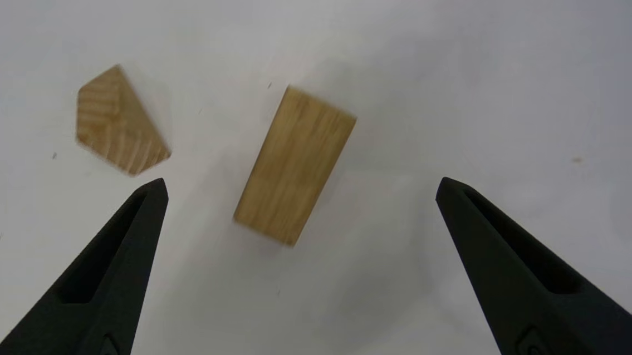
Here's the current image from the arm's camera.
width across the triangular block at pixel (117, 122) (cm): 3.1
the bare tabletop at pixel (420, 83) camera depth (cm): 15.5
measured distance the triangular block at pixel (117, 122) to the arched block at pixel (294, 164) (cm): 7.7
